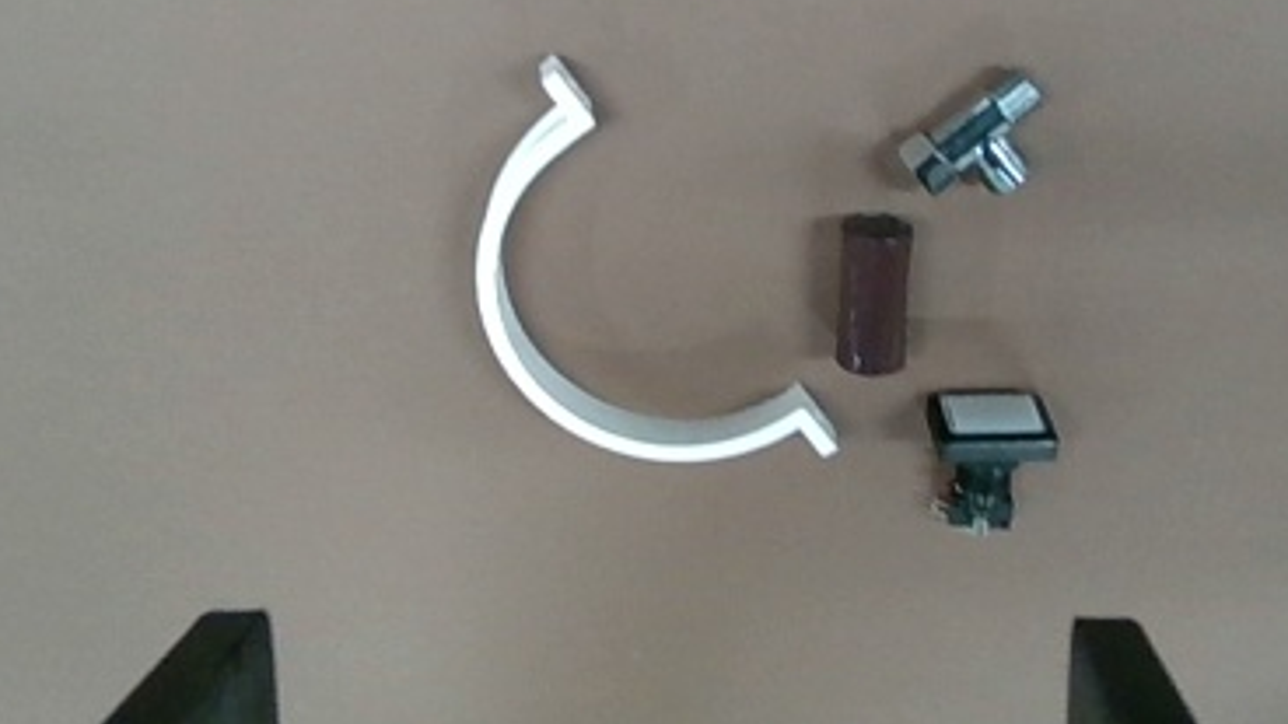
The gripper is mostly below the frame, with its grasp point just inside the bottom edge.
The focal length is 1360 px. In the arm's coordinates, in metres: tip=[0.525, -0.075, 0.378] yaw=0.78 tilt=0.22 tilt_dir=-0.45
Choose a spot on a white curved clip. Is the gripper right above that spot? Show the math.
White curved clip: pixel (656, 438)
Going straight down, the gripper lands at: (656, 59)
Gap right in the picture ≈ -0.006 m
Gap up in the picture ≈ -0.158 m
Picture right, in the arm's axes = (cos(yaw), sin(yaw)) = (cos(0.78), sin(0.78)) = (0.711, 0.703)
Picture up, in the arm's axes = (-sin(yaw), cos(yaw)) = (-0.703, 0.711)
Move = gap right × picture right + gap up × picture up = -0.006 × (0.711, 0.703) + (-0.158) × (-0.703, 0.711) = (0.107, -0.117) m
New position = tip + move = (0.525, -0.075) + (0.107, -0.117) = (0.632, -0.192) m
Distance to move = √(0.107² + (-0.117)²) = 0.159 m
Lined up (within 0.02 m)? 0.159 ≥ 0.02, so no
